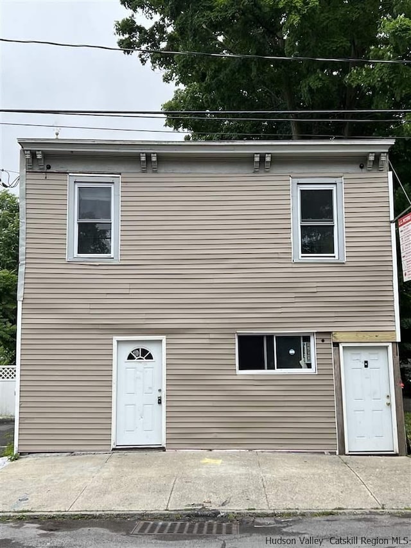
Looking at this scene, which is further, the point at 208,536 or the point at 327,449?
the point at 327,449

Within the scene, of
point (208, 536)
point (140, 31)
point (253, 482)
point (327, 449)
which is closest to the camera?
point (208, 536)

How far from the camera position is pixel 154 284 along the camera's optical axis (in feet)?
32.9

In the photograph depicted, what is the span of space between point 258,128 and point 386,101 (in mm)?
5812

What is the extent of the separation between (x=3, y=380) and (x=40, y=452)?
15.1 feet

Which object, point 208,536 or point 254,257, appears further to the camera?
point 254,257

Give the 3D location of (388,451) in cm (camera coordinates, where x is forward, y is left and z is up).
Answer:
(948, -359, -347)

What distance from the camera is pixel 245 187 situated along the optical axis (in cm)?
1031

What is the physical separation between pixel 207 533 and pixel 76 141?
758 centimetres

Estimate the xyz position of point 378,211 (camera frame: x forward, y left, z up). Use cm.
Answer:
(1023, -365, 133)

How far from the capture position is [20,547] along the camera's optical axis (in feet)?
17.6

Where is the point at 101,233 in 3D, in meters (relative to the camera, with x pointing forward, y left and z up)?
(10.18, 2.19, 0.85)

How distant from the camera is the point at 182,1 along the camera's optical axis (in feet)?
44.8

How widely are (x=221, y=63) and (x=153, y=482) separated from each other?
1259cm

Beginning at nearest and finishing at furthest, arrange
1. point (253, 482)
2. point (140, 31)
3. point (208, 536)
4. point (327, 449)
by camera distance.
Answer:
1. point (208, 536)
2. point (253, 482)
3. point (327, 449)
4. point (140, 31)

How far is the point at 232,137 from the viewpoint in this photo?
1806 centimetres

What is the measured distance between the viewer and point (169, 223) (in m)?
10.2

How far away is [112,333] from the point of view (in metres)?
9.87

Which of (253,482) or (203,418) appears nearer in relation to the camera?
(253,482)

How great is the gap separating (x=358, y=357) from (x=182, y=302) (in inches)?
148

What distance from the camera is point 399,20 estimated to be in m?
10.4

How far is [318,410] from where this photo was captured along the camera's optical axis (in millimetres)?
9664

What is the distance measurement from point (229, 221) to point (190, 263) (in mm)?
1216
